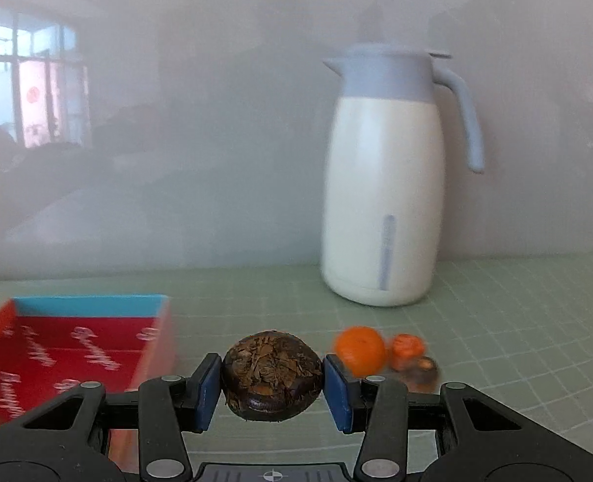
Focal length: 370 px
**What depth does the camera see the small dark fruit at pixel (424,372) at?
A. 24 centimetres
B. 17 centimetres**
A.

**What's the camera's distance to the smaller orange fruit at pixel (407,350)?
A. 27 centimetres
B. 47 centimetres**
A.

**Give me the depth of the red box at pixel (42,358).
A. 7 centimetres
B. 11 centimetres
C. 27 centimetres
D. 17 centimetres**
C.

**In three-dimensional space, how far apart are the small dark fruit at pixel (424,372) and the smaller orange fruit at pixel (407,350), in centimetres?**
3 centimetres

